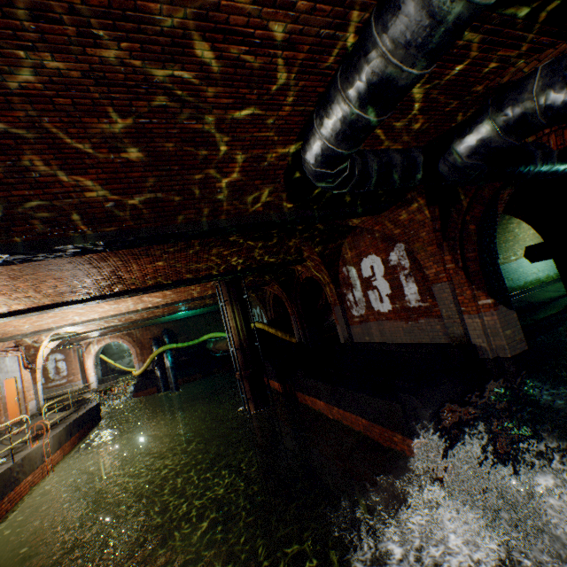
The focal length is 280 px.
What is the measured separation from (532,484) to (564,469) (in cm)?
55

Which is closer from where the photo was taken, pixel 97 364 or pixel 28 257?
pixel 28 257

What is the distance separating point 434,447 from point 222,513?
1149 cm

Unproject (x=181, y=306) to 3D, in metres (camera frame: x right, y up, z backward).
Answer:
(-6.51, -1.44, -18.05)

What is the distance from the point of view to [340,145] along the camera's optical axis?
302 centimetres

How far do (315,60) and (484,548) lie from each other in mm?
7708

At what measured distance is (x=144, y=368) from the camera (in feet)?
78.9

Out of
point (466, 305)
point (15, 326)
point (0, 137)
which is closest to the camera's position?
point (0, 137)

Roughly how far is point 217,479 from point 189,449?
6.39 m

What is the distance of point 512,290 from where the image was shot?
49.7ft

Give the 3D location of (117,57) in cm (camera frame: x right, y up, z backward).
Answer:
(-131, 178, -223)

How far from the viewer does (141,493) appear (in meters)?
15.7

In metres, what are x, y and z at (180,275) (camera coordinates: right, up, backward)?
(-3.35, 0.24, -9.20)

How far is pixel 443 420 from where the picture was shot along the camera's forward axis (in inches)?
198

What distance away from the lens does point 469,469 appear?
482cm

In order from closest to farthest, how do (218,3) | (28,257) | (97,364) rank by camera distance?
(218,3), (28,257), (97,364)

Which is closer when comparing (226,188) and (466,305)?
(226,188)

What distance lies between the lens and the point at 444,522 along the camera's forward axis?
18.4 ft

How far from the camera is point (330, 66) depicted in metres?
2.85

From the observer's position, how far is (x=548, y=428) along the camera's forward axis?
4.47m

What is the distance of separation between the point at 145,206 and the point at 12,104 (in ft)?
6.24

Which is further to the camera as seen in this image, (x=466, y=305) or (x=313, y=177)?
(x=466, y=305)

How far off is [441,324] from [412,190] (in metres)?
3.61
